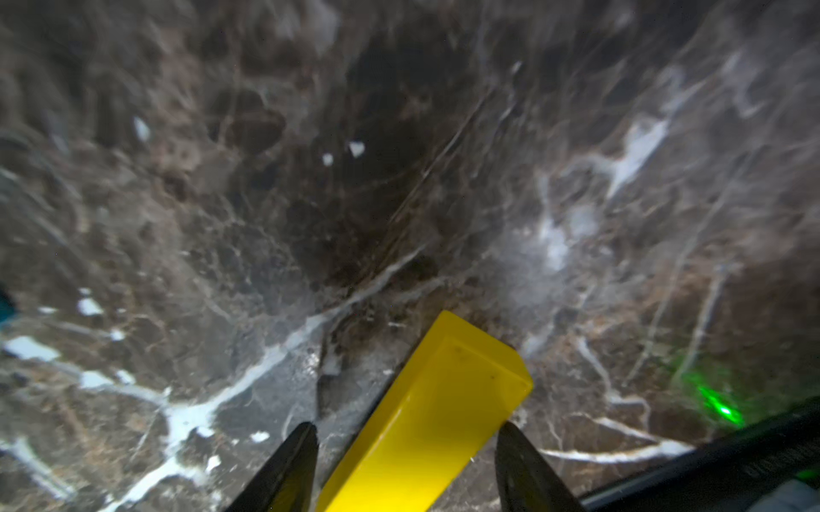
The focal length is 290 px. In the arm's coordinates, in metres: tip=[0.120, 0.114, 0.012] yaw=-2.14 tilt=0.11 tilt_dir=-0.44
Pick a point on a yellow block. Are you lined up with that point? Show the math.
Yellow block: at (462, 382)
Going straight down, the gripper lands at: (408, 425)
Gap right in the picture ≈ 0.016 m
Gap up in the picture ≈ 0.023 m
Picture right, in the arm's axes = (cos(yaw), sin(yaw)) = (cos(-2.14), sin(-2.14)) = (-0.539, -0.842)
Picture up, in the arm's axes = (-sin(yaw), cos(yaw)) = (0.842, -0.539)
Move = gap right × picture right + gap up × picture up = 0.016 × (-0.539, -0.842) + 0.023 × (0.842, -0.539) = (0.011, -0.026) m
Goal = tip + move = (0.120, 0.114) + (0.011, -0.026) = (0.131, 0.088) m
Distance to move = √(0.011² + (-0.026)²) = 0.028 m
Lined up (within 0.02 m)? 0.028 ≥ 0.02, so no
